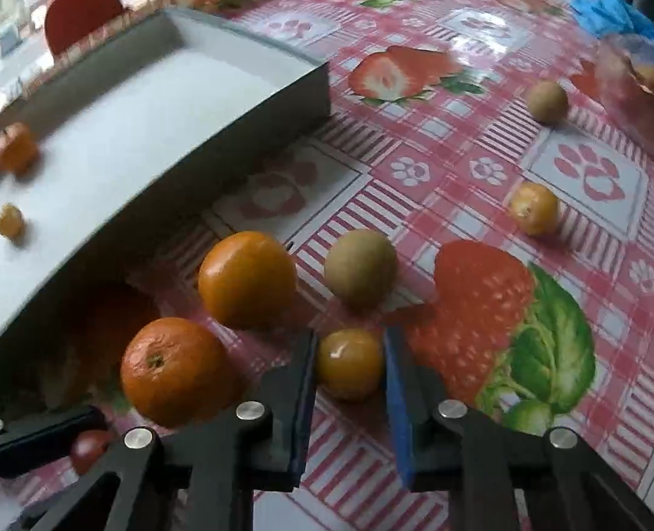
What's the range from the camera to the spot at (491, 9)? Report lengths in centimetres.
27.8
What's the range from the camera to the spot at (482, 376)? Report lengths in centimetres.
12.4
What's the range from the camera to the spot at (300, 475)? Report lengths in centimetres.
7.4
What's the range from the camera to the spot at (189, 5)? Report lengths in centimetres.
28.4
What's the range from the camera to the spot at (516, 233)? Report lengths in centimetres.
15.2
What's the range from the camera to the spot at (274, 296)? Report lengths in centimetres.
12.1
